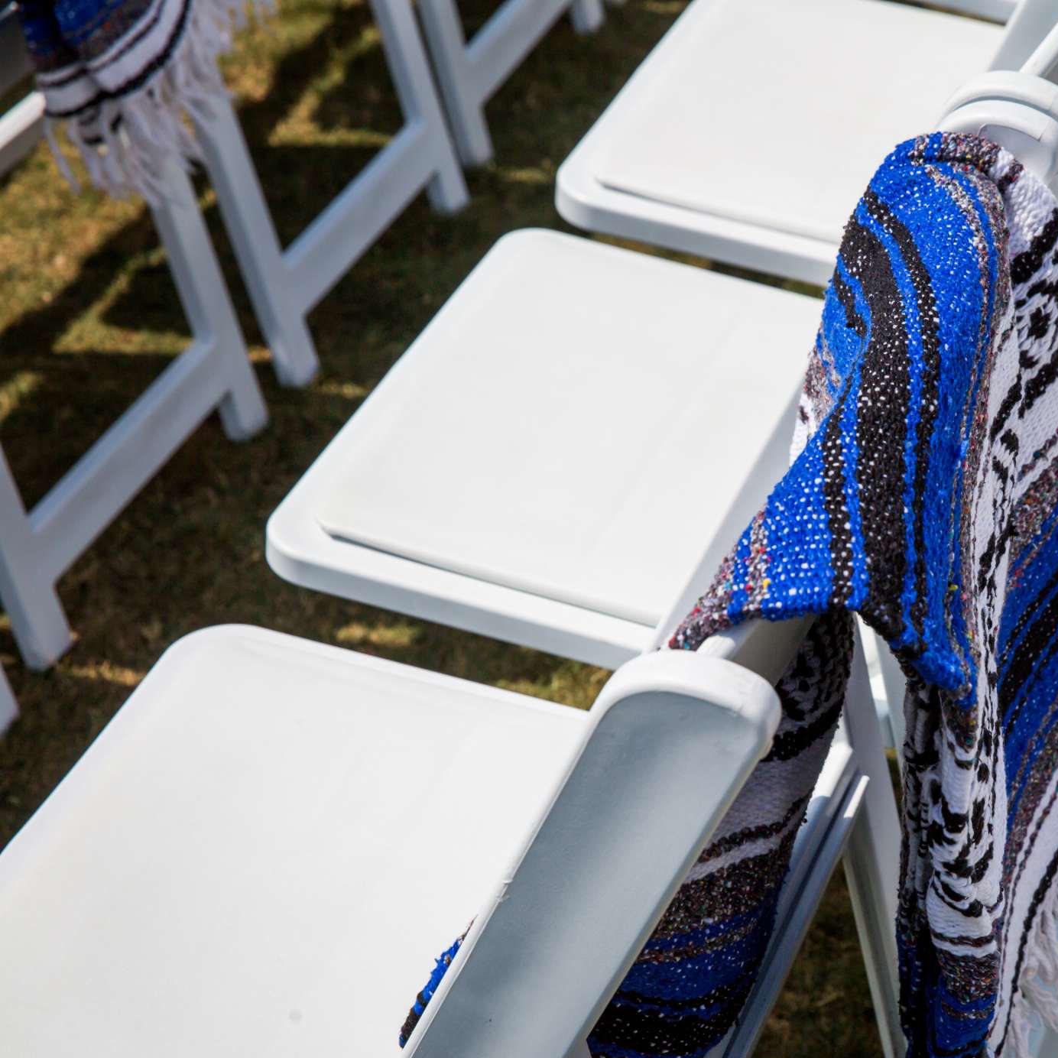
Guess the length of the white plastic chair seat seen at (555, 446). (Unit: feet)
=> 1.2 ft
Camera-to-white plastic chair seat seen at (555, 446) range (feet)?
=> 5.3 ft
